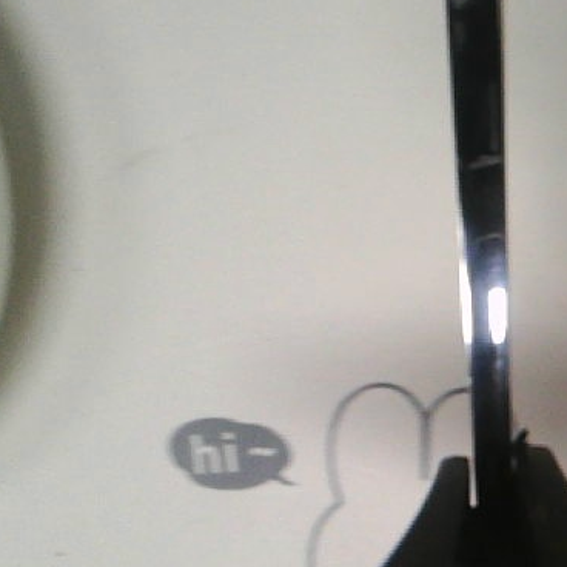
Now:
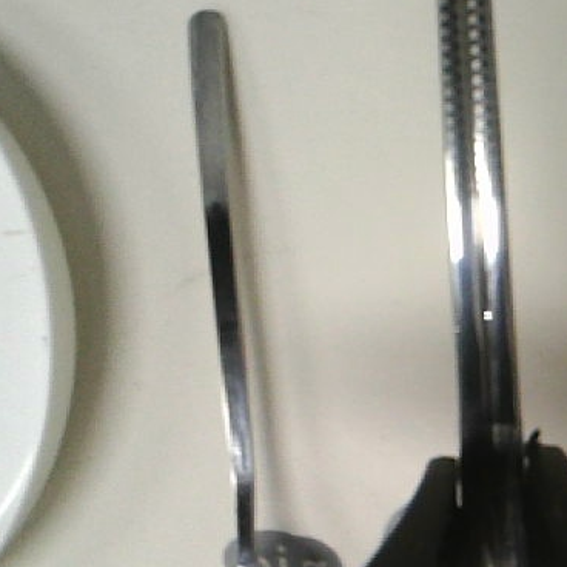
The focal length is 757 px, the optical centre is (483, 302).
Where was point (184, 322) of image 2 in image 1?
[127, 206]
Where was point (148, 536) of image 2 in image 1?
[90, 427]
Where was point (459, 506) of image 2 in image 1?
on the gripper
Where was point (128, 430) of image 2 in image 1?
[69, 318]
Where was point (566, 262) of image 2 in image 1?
[519, 142]
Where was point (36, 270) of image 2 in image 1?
out of view
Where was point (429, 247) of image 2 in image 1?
[380, 127]
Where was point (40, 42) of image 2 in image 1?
out of view
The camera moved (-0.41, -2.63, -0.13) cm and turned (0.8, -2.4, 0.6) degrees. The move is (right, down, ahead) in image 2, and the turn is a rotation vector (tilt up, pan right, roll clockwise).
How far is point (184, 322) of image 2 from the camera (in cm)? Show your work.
In image 1: (127, 206)
Lens distortion: small
Corrected for the turn = (127, 206) rotated by (-0.8, 2.4, -0.6) degrees = (165, 222)
Shift in y = 222 − 322 = -100 px
Pixels from centre = 222 − 302 = -80 px
Depth = (focal length × move down − pixels from centre × move ahead) / shift = (757 × (-2.63) − (-80) × (-0.13)) / (-100) = (-1990.91 − 10.4) / (-100) = -2001.31 / (-100) = 20.0 cm
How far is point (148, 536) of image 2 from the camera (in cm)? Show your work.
In image 1: (90, 427)
Lens distortion: small
Corrected for the turn = (90, 427) rotated by (-0.8, 2.4, -0.6) degrees = (130, 439)
Shift in y = 439 − 536 = -97 px
Pixels from centre = 439 − 302 = 137 px
Depth = (focal length × move down − pixels from centre × move ahead) / shift = (757 × (-2.63) − 137 × (-0.13)) / (-97) = (-1990.91 − (-17.81)) / (-97) = -1973.1 / (-97) = 20.3 cm
